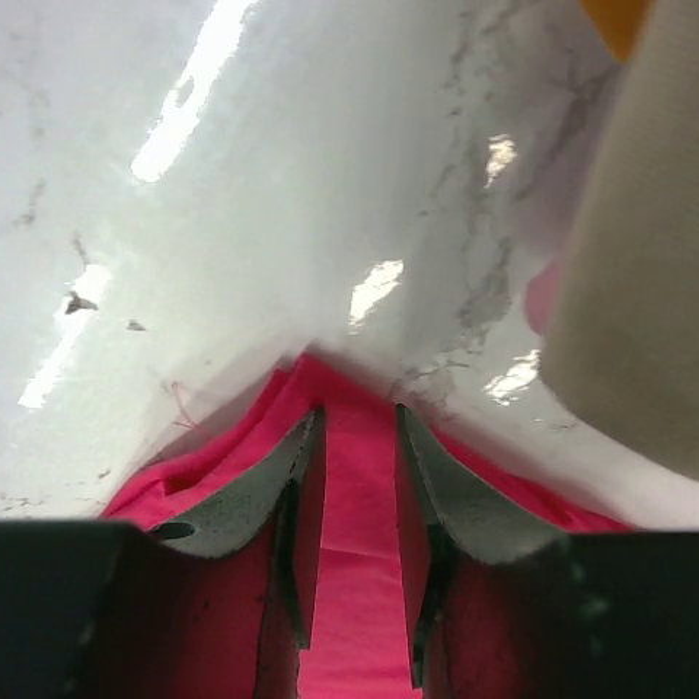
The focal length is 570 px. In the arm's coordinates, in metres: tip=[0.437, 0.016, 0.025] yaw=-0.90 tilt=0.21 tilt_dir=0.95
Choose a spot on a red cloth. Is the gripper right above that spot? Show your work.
Red cloth: at (357, 661)
Spot straight below the gripper: (359, 394)
Offset right in the image ≈ -0.005 m
Offset up in the image ≈ -0.189 m
Image right, in the arm's axes = (cos(yaw), sin(yaw)) = (cos(-0.90), sin(-0.90)) = (0.622, -0.783)
Image up, in the arm's axes = (-sin(yaw), cos(yaw)) = (0.783, 0.622)
Move = offset right * image right + offset up * image up = -0.005 * (0.622, -0.783) + (-0.189) * (0.783, 0.622) = (-0.151, -0.114) m
Target = tip + move = (0.437, 0.016) + (-0.151, -0.114) = (0.286, -0.098) m
Length of the move = sqrt((-0.151)^2 + (-0.114)^2) = 0.189 m
Lined up (within 0.02 m)? 0.189 >= 0.02, so no
